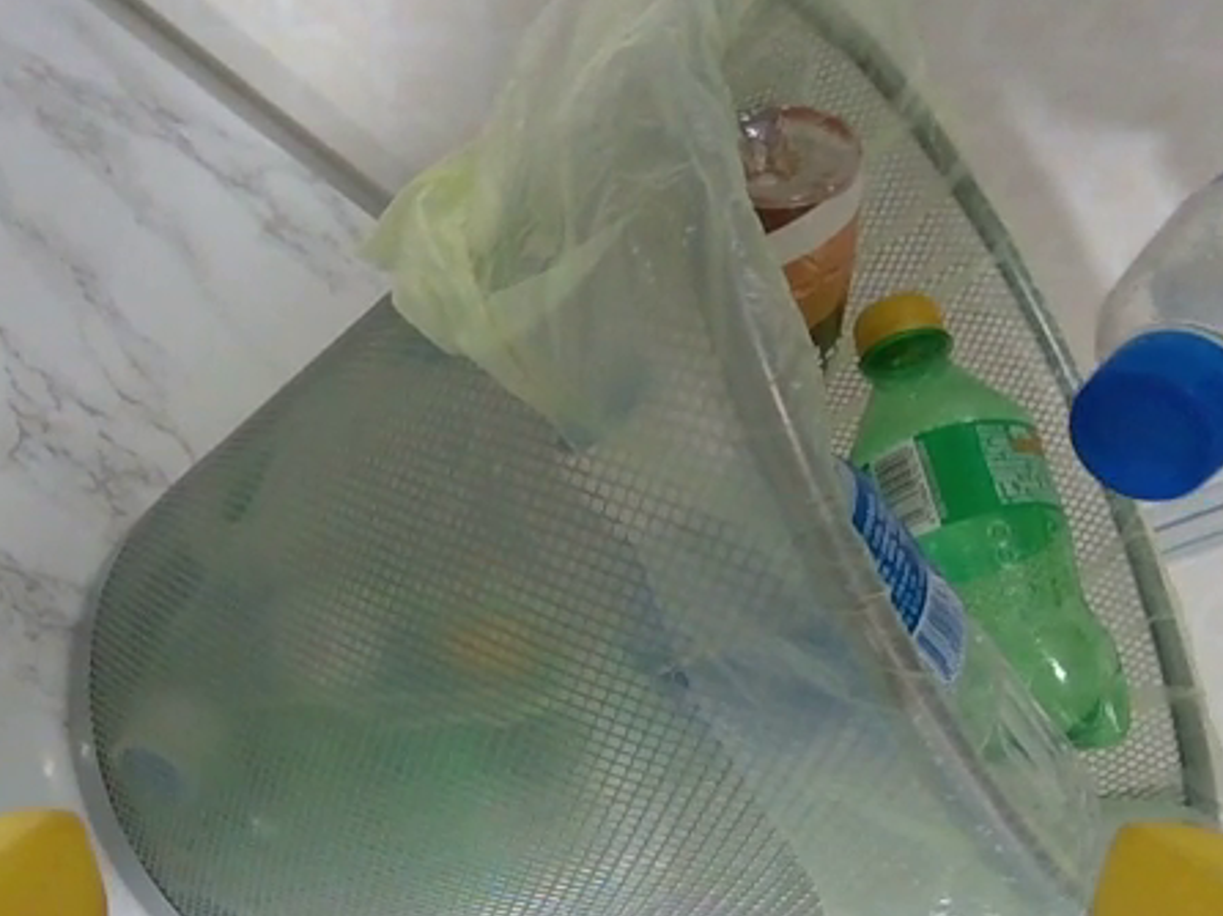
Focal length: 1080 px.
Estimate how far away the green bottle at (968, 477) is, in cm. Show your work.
True span: about 14.6 cm
Edges: (856, 327), (1128, 689)
Apparent span = sqrt((1128 - 856)^2 + (689 - 327)^2) = 453 px
Distance = focal length * true span / apparent span = 1080 * 14.6 / 453 = 34.8 cm
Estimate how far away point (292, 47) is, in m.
0.53
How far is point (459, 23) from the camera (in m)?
0.52
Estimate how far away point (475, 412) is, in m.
0.23
